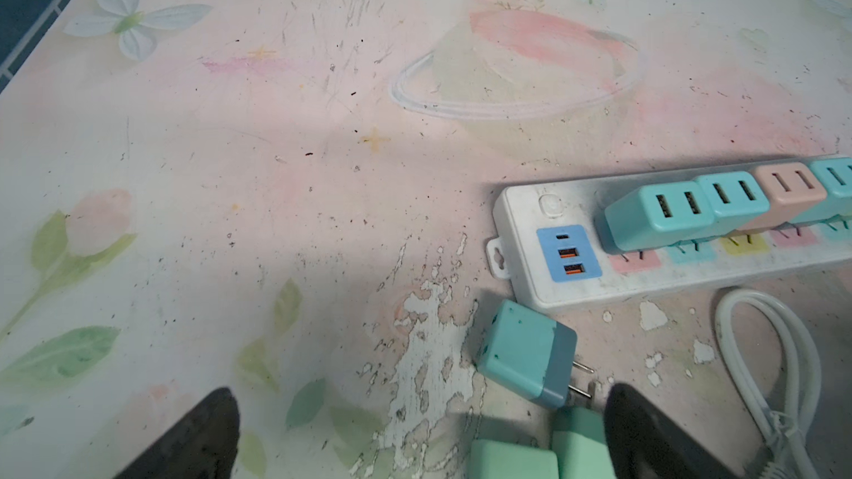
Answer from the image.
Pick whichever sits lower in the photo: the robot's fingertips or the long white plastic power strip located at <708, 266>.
The robot's fingertips are lower in the photo.
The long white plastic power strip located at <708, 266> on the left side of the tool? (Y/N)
N
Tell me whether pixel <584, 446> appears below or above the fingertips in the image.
In the image, pixel <584, 446> is below the fingertips.
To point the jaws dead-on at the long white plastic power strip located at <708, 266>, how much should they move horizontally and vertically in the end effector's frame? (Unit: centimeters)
Go 19.6 cm to the right and 6.8 cm down.
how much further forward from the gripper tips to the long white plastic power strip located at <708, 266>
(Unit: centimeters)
Looks like 13.5 cm.
